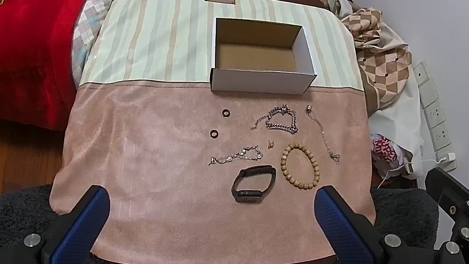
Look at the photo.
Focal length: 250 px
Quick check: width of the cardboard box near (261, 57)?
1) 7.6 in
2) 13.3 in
1
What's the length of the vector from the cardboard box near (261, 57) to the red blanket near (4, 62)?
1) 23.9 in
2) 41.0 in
1
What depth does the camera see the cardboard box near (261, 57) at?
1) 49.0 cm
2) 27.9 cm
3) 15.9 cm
1
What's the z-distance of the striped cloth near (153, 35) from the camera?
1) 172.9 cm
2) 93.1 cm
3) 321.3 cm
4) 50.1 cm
4
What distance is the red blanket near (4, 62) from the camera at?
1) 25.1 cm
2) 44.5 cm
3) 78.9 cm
2
